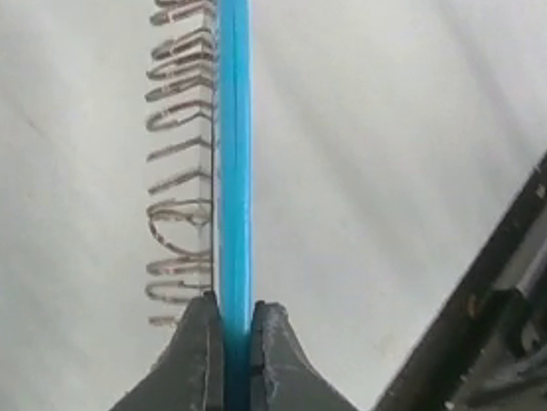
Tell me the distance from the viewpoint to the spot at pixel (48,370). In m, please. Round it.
That's 0.30 meters.
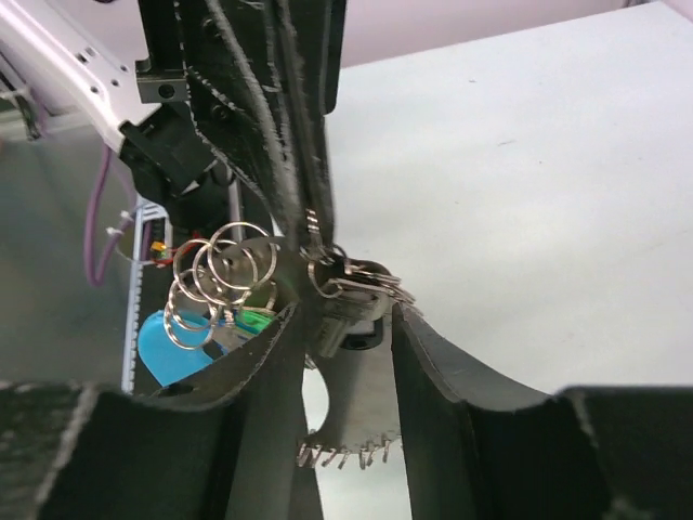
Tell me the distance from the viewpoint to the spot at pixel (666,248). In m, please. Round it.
That's 0.43 meters.
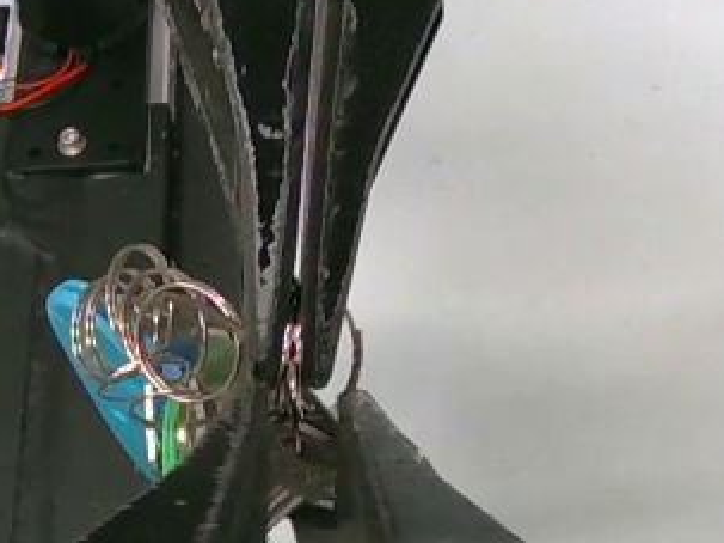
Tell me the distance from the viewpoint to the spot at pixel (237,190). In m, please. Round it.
That's 0.15 meters.
